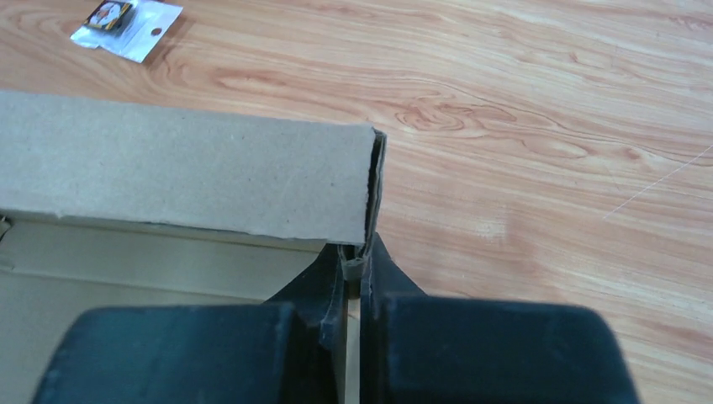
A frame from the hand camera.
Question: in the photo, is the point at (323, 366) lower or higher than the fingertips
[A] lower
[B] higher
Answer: A

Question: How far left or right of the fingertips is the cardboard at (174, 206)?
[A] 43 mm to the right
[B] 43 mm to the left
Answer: B

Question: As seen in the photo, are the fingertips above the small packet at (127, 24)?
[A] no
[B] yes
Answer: A

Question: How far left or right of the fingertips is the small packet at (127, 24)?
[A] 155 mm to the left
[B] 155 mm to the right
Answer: A

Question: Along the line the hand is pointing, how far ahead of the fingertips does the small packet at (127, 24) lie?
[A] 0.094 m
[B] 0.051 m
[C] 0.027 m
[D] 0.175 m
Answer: D

